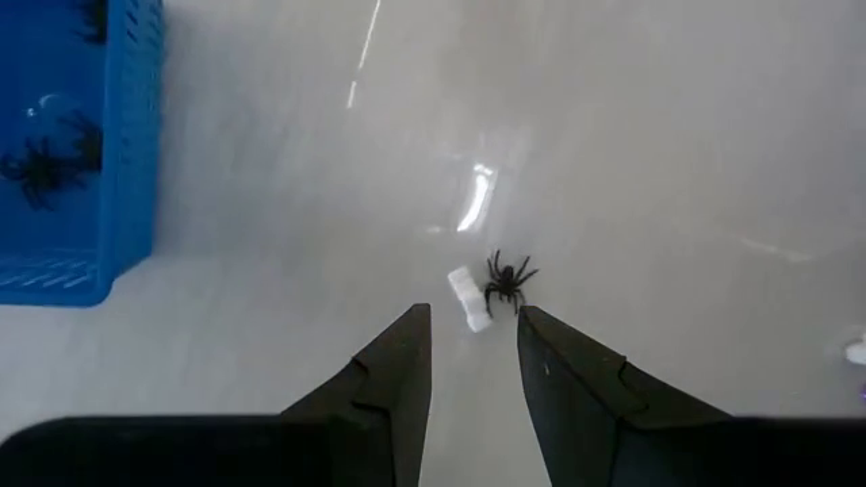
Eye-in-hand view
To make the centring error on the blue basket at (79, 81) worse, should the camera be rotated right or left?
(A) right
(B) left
A
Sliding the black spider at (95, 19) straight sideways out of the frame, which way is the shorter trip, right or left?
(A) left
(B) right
A
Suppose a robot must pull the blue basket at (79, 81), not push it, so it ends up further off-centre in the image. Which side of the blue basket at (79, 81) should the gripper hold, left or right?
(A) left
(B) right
A
